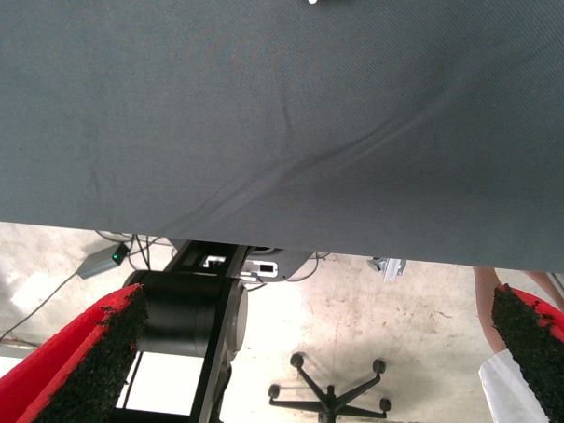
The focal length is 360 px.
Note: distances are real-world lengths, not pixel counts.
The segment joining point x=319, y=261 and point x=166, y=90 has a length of 1341 millimetres.
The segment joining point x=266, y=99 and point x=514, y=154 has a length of 136 millimetres.
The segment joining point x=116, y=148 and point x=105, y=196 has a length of 38 millimetres.
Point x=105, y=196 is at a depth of 234 millimetres.
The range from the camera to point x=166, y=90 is 189 millimetres.
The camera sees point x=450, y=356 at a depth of 1799 millimetres.
